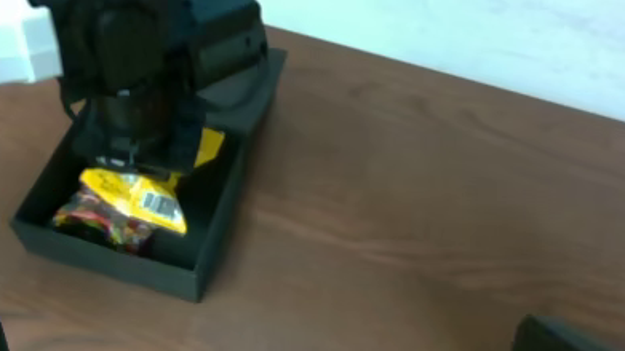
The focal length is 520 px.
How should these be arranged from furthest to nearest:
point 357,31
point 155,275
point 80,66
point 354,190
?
1. point 357,31
2. point 354,190
3. point 155,275
4. point 80,66

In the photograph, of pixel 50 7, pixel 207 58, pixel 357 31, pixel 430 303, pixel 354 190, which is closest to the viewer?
pixel 50 7

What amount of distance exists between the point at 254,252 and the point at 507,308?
0.297 meters

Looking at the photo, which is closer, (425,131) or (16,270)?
(16,270)

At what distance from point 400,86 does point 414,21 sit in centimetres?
9.8

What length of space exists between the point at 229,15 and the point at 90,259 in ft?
1.060

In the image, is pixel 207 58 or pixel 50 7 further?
pixel 207 58

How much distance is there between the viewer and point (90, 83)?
0.996ft

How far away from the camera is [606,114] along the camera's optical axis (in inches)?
33.40

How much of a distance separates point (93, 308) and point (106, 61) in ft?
1.139

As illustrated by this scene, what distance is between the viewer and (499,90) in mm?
833

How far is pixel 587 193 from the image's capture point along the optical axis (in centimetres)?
74.6

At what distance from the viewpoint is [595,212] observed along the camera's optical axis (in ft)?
2.391

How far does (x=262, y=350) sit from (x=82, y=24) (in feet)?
1.292

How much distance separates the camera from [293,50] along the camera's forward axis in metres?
0.804

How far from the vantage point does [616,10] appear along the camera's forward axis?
72.2cm

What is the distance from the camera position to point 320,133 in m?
0.720

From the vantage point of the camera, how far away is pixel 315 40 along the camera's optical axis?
0.824 m

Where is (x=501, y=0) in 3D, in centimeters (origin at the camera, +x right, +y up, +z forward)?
(25.5, 24.1, 73.8)

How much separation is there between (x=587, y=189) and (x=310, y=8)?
0.468 metres

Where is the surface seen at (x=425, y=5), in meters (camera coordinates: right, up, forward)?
(0.160, 0.245, 0.764)

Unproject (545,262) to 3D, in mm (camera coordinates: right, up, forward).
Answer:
(282, -106, 670)

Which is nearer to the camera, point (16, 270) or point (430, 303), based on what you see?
point (16, 270)
